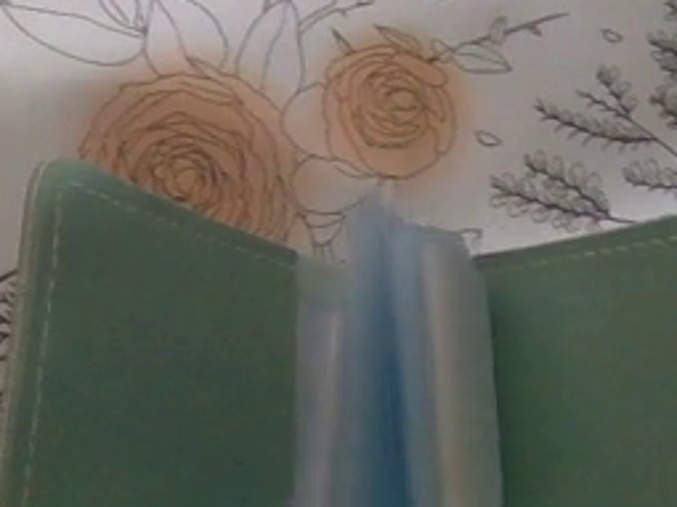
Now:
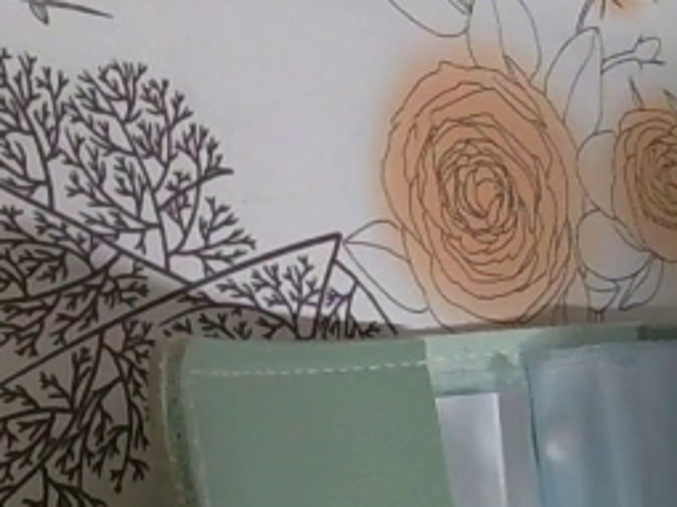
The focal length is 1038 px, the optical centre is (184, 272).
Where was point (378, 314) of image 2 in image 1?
hidden
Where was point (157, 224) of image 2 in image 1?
out of view
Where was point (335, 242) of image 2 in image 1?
hidden
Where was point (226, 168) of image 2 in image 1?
out of view
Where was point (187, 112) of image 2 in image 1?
out of view
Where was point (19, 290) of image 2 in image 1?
out of view
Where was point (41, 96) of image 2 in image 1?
out of view
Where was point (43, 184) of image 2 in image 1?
out of view
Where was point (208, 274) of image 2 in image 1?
out of view
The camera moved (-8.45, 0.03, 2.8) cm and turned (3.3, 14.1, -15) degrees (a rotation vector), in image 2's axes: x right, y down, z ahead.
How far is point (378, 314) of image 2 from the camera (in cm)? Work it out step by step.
In image 1: hidden, so can't triangulate
Depth ~ 13.7 cm
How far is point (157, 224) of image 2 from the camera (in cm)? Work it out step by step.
In image 1: out of view, so can't triangulate
Depth ~ 12.2 cm
